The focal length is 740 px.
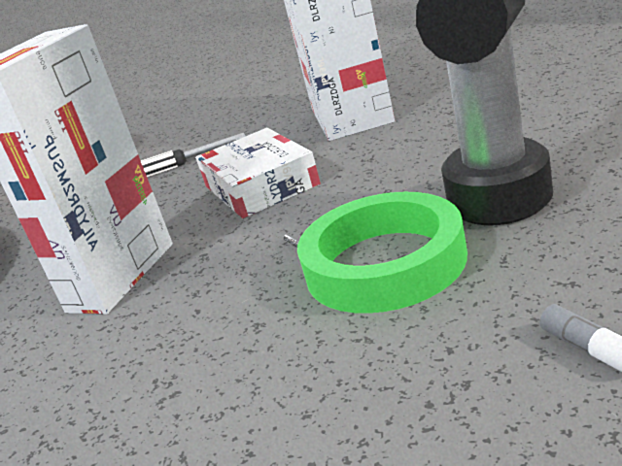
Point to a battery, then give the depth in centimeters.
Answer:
[583,335], 34.3 centimeters

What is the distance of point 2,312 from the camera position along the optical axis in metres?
0.53

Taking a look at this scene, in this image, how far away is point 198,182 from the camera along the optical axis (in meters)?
0.66

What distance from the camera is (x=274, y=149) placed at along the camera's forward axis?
0.60m

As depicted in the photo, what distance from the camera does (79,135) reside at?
1.552ft

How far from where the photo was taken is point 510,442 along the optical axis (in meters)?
0.31

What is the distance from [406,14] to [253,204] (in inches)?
21.72

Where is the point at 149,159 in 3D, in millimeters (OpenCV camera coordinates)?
(-153, -69, 696)

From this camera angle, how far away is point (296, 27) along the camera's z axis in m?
0.65

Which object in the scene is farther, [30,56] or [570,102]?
[570,102]

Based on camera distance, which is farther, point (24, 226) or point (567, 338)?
point (24, 226)

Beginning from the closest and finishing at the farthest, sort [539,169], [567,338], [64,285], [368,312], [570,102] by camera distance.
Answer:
[567,338] < [368,312] < [539,169] < [64,285] < [570,102]

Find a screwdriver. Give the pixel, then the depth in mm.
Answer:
[181, 157], 698 mm

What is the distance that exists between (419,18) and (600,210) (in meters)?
0.16

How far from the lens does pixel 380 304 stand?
417 mm

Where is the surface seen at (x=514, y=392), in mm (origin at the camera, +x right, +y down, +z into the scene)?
(94, 74, 339)

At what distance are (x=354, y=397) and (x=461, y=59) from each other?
203mm

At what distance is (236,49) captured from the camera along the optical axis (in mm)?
1074

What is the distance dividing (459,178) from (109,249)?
237mm
